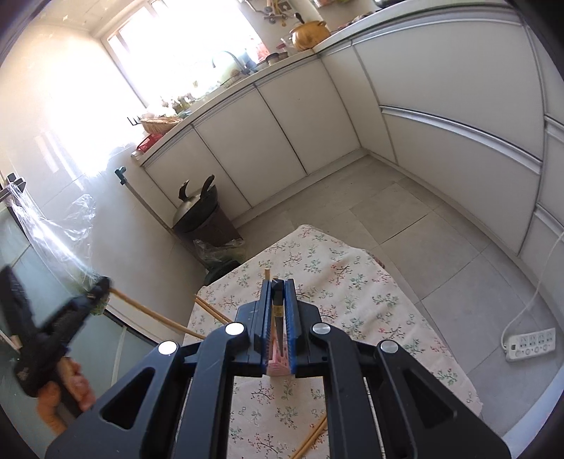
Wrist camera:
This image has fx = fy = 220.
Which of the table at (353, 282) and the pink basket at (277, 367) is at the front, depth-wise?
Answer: The pink basket.
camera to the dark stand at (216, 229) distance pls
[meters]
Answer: Approximately 1.128 meters.
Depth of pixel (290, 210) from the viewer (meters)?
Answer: Approximately 1.299 meters.
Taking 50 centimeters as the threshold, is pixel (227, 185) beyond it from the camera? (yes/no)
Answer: Yes.
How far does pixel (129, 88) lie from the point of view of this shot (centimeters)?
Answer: Approximately 120.1 centimeters.
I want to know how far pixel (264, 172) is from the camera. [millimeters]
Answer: Approximately 1251 millimeters.
